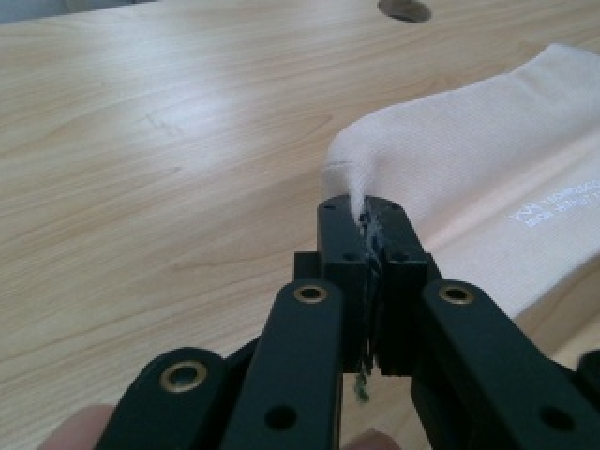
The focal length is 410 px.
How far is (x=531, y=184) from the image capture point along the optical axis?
0.13 m

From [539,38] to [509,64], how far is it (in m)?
0.07

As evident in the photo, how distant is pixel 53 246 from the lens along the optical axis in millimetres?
183

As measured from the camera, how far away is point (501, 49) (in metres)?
0.33

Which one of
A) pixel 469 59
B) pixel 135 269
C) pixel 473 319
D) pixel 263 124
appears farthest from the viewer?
pixel 469 59

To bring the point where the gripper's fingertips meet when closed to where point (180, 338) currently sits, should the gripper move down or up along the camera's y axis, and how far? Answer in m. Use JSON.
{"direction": "down", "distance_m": 0.037}

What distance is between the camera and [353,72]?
28.9 cm

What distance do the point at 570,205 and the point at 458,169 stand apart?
39 mm

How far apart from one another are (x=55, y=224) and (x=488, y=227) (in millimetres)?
182

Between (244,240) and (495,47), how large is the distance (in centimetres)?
28.3

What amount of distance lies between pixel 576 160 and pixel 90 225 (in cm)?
20.2

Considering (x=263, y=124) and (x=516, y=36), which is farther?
(x=516, y=36)

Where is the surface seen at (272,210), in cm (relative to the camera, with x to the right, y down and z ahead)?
(-1.3, -0.7, 20.5)

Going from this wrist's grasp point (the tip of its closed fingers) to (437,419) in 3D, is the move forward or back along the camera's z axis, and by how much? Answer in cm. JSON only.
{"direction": "back", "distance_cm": 4.5}

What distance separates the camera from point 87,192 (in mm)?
203

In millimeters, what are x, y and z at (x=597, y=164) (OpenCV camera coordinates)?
(106, -22, 139)

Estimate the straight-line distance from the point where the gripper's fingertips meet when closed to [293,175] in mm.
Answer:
116

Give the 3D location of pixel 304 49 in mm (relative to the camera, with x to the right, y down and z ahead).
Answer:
(4, -131, 302)

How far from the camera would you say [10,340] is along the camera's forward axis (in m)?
0.16

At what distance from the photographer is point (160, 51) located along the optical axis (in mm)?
284

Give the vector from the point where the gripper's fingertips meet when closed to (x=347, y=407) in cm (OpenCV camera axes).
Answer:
(0.3, 6.0, 3.7)

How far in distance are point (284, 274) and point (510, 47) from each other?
0.29m

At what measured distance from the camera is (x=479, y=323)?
6.4cm

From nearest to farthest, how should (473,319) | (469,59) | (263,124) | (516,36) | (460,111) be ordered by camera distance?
1. (473,319)
2. (460,111)
3. (263,124)
4. (469,59)
5. (516,36)

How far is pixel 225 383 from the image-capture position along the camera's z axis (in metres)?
0.06

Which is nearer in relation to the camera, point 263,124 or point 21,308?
point 21,308

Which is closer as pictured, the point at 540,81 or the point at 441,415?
the point at 441,415
